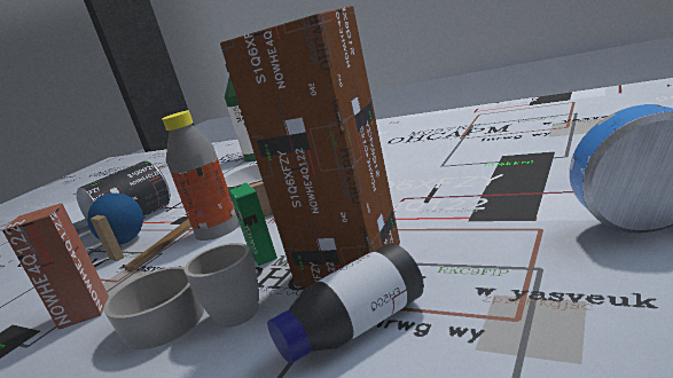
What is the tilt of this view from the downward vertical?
71°
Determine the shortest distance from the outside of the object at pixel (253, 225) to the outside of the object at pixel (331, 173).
4.2 centimeters
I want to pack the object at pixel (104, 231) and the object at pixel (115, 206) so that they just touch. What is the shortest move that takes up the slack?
0.9 centimeters
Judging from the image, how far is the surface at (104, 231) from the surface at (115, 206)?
4.5 centimeters
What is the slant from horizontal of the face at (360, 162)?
90°
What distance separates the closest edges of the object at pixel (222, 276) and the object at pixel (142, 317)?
0.5 centimeters
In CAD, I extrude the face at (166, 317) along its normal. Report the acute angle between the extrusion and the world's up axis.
86°
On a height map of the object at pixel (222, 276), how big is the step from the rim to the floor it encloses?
4.9 centimeters
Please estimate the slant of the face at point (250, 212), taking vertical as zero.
0°
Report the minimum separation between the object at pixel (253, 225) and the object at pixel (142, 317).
6.2 centimeters
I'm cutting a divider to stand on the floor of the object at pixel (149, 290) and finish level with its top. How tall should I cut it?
2.7 centimeters
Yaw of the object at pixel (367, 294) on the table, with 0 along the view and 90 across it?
60°
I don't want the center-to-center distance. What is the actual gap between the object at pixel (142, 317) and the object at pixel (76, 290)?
4.5 centimeters
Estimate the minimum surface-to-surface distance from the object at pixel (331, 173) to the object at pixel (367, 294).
0.5 centimeters
